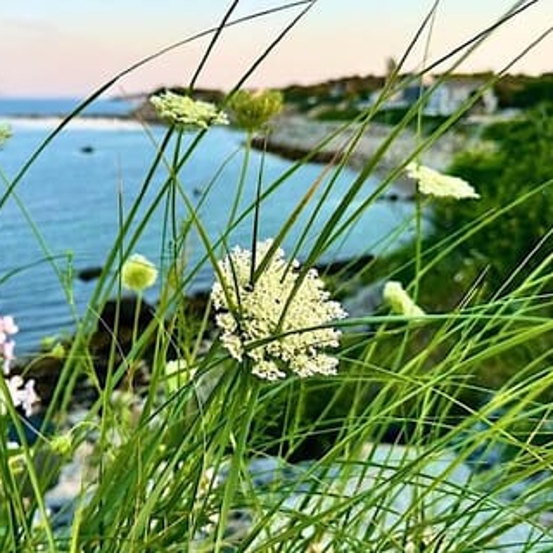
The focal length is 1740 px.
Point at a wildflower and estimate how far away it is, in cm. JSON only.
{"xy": [270, 317], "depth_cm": 86.3}
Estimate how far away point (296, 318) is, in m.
0.868
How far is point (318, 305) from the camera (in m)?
0.874
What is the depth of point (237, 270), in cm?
87.5
